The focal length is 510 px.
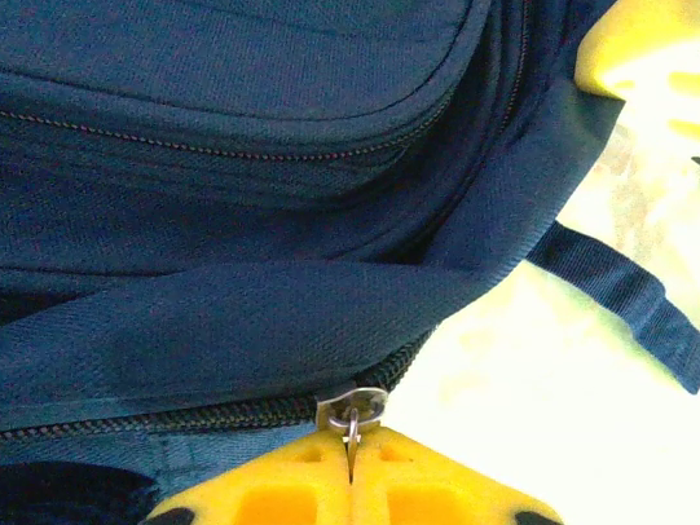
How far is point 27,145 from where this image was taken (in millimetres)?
116

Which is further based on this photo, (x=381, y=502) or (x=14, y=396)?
(x=14, y=396)

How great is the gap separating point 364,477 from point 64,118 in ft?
0.321

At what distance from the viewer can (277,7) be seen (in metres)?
0.127

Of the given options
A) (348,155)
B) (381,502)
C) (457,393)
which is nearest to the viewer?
(381,502)

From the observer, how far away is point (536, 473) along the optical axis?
0.196m

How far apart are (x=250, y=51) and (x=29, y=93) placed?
0.049 meters

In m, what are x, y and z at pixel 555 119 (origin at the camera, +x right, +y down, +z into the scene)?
(0.051, -0.035, 0.126)

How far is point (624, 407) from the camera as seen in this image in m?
0.212

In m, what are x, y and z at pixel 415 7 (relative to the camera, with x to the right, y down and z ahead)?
(0.018, -0.069, 0.137)

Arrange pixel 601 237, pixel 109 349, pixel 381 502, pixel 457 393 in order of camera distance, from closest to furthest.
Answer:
1. pixel 381 502
2. pixel 109 349
3. pixel 457 393
4. pixel 601 237

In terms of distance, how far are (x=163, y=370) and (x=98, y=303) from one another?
0.066ft

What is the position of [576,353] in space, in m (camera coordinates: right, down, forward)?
(0.094, 0.038, 0.210)

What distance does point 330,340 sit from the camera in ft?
0.303

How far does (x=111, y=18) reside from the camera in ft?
0.368

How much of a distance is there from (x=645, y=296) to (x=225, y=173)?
175 mm

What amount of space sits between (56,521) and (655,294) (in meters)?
0.226

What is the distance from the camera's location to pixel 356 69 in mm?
126

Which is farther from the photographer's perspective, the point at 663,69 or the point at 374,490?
the point at 663,69

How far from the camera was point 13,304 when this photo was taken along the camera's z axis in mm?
133

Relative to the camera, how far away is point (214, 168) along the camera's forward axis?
0.414 ft

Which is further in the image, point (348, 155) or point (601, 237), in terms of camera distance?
point (601, 237)

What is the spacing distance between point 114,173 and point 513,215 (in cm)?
9.7
